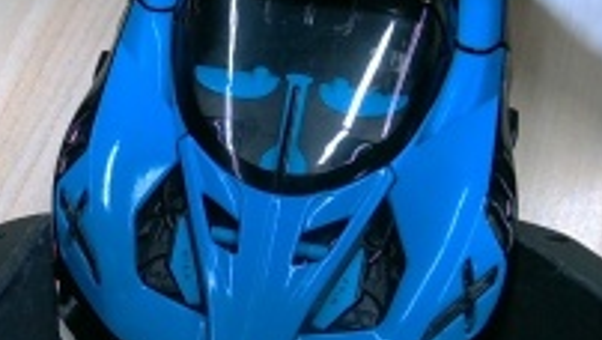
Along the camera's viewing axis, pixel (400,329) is 84 millimetres out.
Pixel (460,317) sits 81 millimetres from the camera.
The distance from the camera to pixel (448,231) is 82 millimetres.
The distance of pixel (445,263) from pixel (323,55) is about 32 millimetres.
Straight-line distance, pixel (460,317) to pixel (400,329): 8 millimetres.
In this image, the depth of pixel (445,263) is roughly 81 millimetres.
